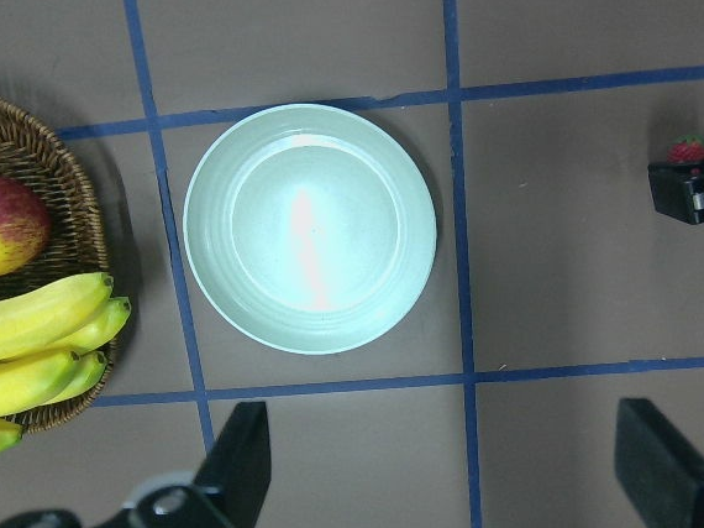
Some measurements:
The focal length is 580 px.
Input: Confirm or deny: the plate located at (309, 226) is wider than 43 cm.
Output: no
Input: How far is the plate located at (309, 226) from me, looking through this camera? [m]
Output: 0.465 m
